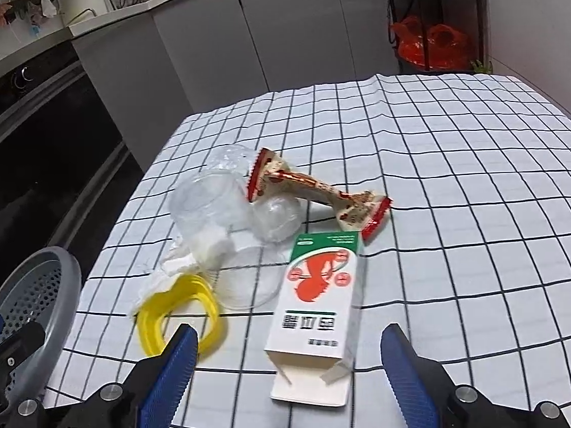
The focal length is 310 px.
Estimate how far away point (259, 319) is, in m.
0.233
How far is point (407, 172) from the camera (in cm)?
29.8
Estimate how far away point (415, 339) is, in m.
0.191
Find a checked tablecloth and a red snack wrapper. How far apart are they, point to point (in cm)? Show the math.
Checked tablecloth: pixel (491, 226), depth ≈ 22.9 cm
Red snack wrapper: pixel (318, 195), depth ≈ 25.2 cm
Offset in the image plane ≈ 15.3 cm
Depth offset = 25.2 - 22.9 = 2.3 cm
Distance = sqrt(offset in the image plane^2 + depth offset^2) = sqrt(15.3^2 + 2.3^2) = 15.5 cm
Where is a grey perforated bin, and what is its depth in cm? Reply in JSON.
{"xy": [34, 307], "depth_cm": 40.2}
